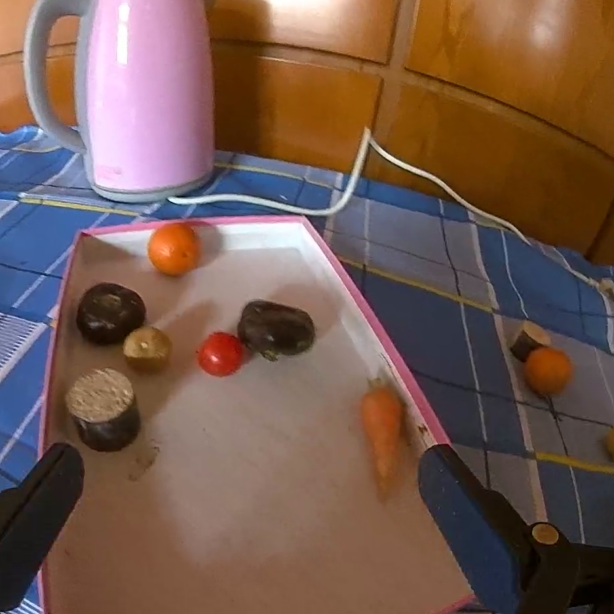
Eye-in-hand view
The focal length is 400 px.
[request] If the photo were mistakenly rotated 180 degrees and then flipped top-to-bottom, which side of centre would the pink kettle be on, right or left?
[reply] right
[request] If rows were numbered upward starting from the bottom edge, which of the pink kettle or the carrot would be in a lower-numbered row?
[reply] the carrot
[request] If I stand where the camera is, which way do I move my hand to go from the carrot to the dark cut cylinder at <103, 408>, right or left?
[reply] left
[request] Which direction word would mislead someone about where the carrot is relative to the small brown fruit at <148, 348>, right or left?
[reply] left
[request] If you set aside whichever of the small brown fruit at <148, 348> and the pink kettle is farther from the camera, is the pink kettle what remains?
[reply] no
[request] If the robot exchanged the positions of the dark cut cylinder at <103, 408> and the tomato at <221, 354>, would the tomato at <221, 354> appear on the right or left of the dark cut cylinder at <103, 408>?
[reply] left
